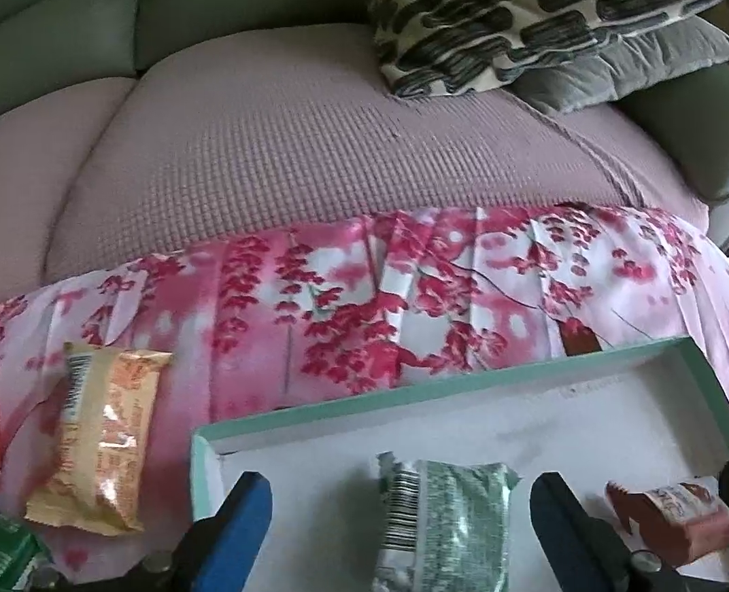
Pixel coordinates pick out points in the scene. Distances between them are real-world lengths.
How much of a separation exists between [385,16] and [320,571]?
0.538 meters

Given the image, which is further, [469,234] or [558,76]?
[558,76]

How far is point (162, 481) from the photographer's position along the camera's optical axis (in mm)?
170

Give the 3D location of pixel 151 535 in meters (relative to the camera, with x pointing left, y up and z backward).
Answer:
(0.104, -0.106, -0.153)

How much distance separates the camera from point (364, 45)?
49.8 centimetres

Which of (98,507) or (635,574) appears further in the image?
(98,507)

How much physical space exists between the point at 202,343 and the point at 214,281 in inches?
1.79

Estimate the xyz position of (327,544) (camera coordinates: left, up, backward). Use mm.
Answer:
(18, -107, -158)

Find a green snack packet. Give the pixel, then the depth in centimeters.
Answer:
(445, 535), 13.7 centimeters

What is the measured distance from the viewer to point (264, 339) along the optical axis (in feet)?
0.730

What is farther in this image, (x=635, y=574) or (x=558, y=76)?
(x=558, y=76)

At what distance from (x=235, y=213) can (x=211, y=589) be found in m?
0.276

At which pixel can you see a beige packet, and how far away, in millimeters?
(101, 440), 151 millimeters

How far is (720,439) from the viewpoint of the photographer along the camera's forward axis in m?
0.181

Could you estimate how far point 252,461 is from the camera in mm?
180

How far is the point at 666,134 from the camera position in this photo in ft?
1.459

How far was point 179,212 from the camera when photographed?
0.303 m

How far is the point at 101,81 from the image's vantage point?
59.0 cm

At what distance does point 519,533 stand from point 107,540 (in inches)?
7.94

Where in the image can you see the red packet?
[672, 518]
